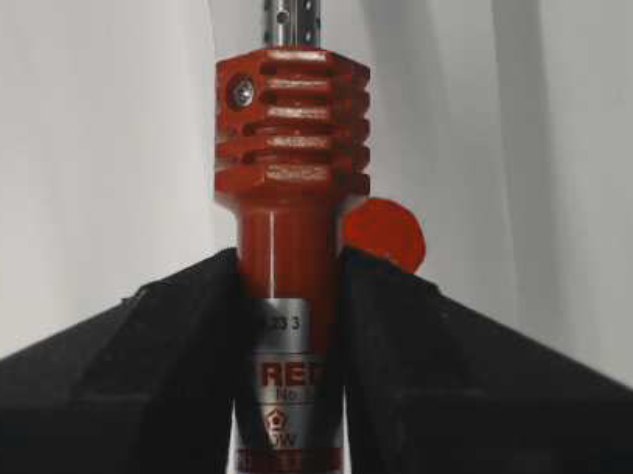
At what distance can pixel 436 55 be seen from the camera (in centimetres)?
20.4

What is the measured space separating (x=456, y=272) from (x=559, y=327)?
0.120ft

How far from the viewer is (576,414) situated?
3.18 inches

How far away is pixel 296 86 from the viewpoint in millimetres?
146

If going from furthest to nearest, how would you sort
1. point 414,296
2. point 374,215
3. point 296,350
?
point 374,215 > point 296,350 > point 414,296

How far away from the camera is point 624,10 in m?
0.218

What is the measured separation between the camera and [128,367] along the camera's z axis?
0.092 metres

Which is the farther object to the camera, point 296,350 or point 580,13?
point 580,13

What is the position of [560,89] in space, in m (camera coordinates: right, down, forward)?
(0.053, -0.032, 0.220)

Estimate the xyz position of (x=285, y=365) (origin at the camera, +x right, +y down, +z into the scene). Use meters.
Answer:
(-0.004, 0.018, 0.143)

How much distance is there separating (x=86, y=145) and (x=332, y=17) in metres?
0.060

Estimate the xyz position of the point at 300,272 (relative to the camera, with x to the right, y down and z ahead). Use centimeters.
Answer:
(-0.2, 0.5, 14.5)

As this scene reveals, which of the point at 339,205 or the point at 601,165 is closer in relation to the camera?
the point at 339,205

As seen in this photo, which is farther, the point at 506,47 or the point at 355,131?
the point at 506,47

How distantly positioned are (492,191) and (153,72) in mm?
76

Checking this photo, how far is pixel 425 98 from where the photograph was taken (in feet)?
0.668

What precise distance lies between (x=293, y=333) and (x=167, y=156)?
8.7cm

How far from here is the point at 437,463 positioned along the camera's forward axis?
0.076 m

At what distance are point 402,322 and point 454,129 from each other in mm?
103

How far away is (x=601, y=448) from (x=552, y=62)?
0.155 metres

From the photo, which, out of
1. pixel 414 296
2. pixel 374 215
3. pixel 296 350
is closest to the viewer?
pixel 414 296

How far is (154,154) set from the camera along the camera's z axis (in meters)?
0.219

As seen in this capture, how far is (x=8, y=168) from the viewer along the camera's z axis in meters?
0.219
